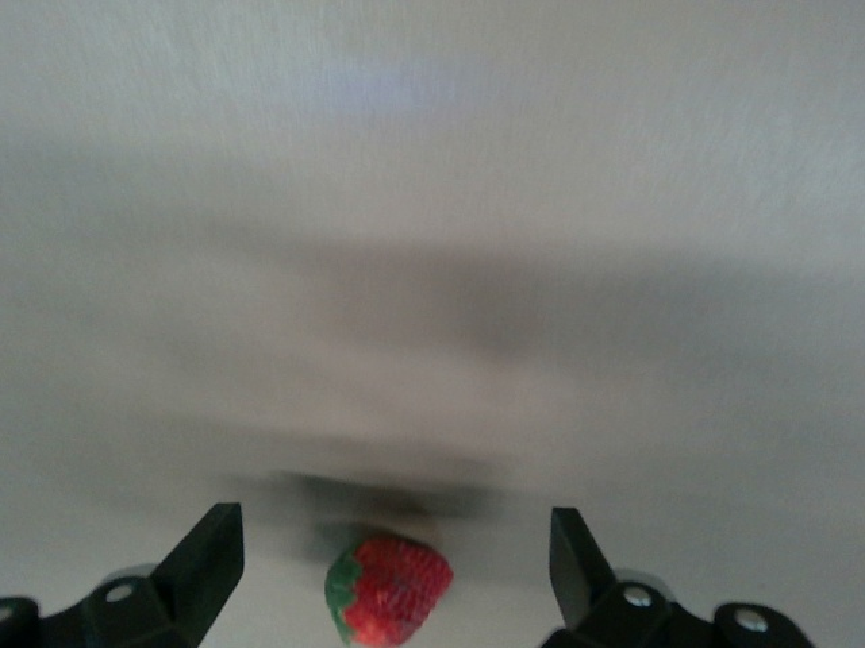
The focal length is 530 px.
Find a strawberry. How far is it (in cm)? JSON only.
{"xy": [388, 581], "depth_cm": 15.6}
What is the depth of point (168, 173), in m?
0.143
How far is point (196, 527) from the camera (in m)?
0.132
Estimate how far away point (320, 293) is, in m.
0.152
